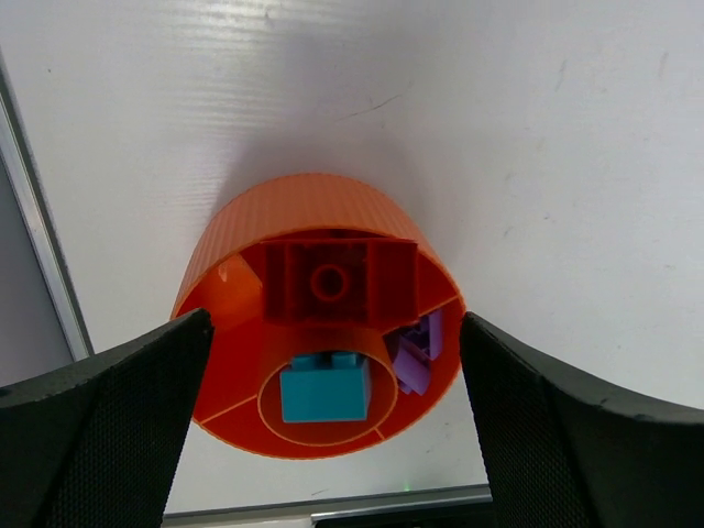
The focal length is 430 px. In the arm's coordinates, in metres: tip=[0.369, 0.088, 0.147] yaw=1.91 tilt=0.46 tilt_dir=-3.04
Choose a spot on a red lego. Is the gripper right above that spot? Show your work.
Red lego: at (330, 282)
Going straight down, the gripper lands at: (332, 310)
Error right in the image ≈ 0.000 m
Error up in the image ≈ 0.009 m
Image right, in the arm's axes = (cos(yaw), sin(yaw)) = (cos(1.91), sin(1.91)) = (-0.333, 0.943)
Image up, in the arm's axes = (-sin(yaw), cos(yaw)) = (-0.943, -0.333)
Move = error right × image right + error up × image up = 0.000 × (-0.333, 0.943) + 0.009 × (-0.943, -0.333) = (-0.008, -0.003) m
Target = tip + move = (0.369, 0.088) + (-0.008, -0.003) = (0.361, 0.085) m
Distance to move = √((-0.008)² + (-0.003)²) = 0.009 m
Lined up (within 0.02 m)? 0.009 < 0.02, so yes
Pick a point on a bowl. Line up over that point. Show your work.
Bowl: at (238, 287)
Going straight down, the gripper lands at: (332, 310)
Error right in the image ≈ -0.053 m
Error up in the image ≈ -0.047 m (as if seen from straight overhead; perspective puts the point's pixel above the landing spot)
Image right, in the arm's axes = (cos(yaw), sin(yaw)) = (cos(1.91), sin(1.91)) = (-0.333, 0.943)
Image up, in the arm's axes = (-sin(yaw), cos(yaw)) = (-0.943, -0.333)
Move = error right × image right + error up × image up = -0.053 × (-0.333, 0.943) + (-0.047) × (-0.943, -0.333) = (0.062, -0.034) m
Target = tip + move = (0.369, 0.088) + (0.062, -0.034) = (0.431, 0.054) m
Distance to move = √(0.062² + (-0.034)²) = 0.071 m
Lined up before the move (within 0.02 m)? 0.071 ≥ 0.02, so no
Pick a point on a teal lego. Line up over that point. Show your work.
Teal lego: at (325, 387)
Going straight down, the gripper lands at: (332, 310)
Error right in the image ≈ -0.004 m
Error up in the image ≈ -0.029 m
Image right, in the arm's axes = (cos(yaw), sin(yaw)) = (cos(1.91), sin(1.91)) = (-0.333, 0.943)
Image up, in the arm's axes = (-sin(yaw), cos(yaw)) = (-0.943, -0.333)
Move = error right × image right + error up × image up = -0.004 × (-0.333, 0.943) + (-0.029) × (-0.943, -0.333) = (0.029, 0.006) m
Target = tip + move = (0.369, 0.088) + (0.029, 0.006) = (0.398, 0.094) m
Distance to move = √(0.029² + 0.006²) = 0.030 m
Lined up before the move (within 0.02 m)? 0.030 ≥ 0.02, so no
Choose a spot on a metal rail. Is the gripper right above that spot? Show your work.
Metal rail: at (45, 237)
Going straight down, the gripper lands at: (332, 310)
Error right in the image ≈ -0.170 m
Error up in the image ≈ -0.016 m (as if seen from straight overhead; perspective puts the point's pixel above the landing spot)
Image right, in the arm's axes = (cos(yaw), sin(yaw)) = (cos(1.91), sin(1.91)) = (-0.333, 0.943)
Image up, in the arm's axes = (-sin(yaw), cos(yaw)) = (-0.943, -0.333)
Move = error right × image right + error up × image up = -0.170 × (-0.333, 0.943) + (-0.016) × (-0.943, -0.333) = (0.072, -0.155) m
Target = tip + move = (0.369, 0.088) + (0.072, -0.155) = (0.441, -0.067) m
Distance to move = √(0.072² + (-0.155)²) = 0.171 m
Lined up (within 0.02 m)? 0.171 ≥ 0.02, so no
